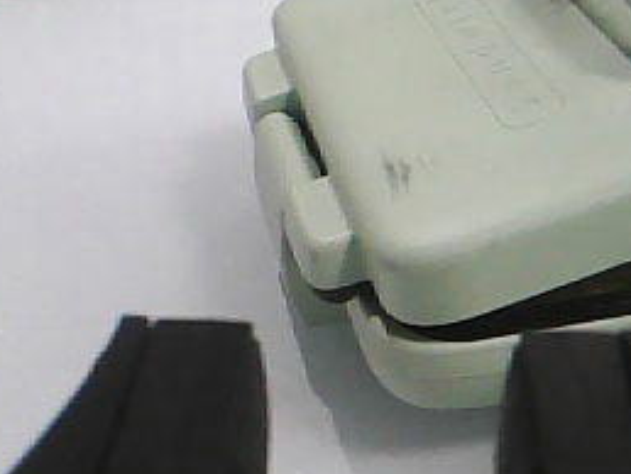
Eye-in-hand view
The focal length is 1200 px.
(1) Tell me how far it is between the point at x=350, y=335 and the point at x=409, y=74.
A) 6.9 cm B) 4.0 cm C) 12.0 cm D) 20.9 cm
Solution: C
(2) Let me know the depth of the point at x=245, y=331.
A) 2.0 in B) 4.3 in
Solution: B
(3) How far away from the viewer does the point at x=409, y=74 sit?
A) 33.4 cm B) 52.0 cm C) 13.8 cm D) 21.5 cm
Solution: B
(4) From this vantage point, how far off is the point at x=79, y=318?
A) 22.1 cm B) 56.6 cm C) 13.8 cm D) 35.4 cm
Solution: B
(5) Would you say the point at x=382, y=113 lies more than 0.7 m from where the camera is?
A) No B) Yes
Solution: A
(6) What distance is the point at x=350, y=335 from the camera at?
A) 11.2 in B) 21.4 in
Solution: B
